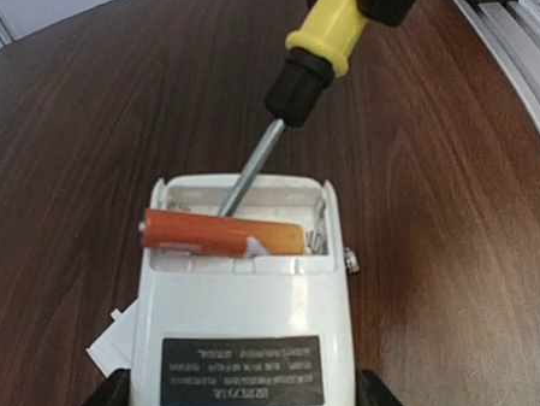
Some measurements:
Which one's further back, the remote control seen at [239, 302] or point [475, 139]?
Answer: point [475, 139]
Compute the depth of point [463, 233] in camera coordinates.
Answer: 17.6 cm
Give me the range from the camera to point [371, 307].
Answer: 16.7 cm
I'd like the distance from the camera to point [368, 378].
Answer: 8.7 cm
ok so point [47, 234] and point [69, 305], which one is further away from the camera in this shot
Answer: point [47, 234]
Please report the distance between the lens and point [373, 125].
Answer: 23.3 cm
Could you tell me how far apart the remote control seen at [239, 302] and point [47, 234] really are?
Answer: 20.6 cm
